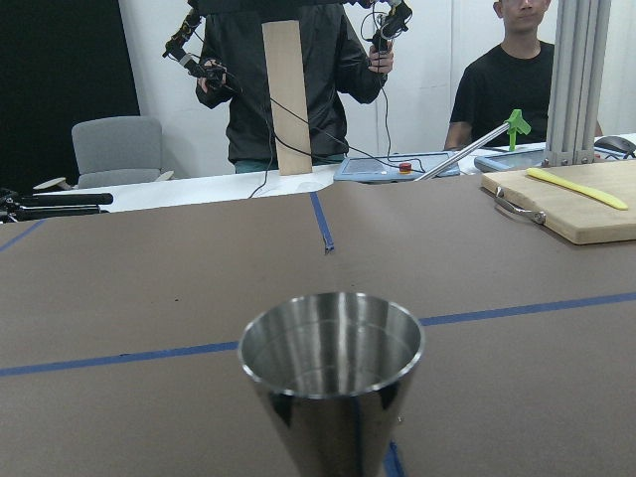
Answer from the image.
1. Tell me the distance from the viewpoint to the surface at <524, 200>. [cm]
About 53.8 cm
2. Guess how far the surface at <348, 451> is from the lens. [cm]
About 11.2 cm
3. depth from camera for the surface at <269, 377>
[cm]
About 12.9 cm
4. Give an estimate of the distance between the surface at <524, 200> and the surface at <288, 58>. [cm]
About 85.3 cm
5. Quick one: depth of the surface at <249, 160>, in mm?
About 1591 mm
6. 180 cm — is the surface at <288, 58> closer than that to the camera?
Yes
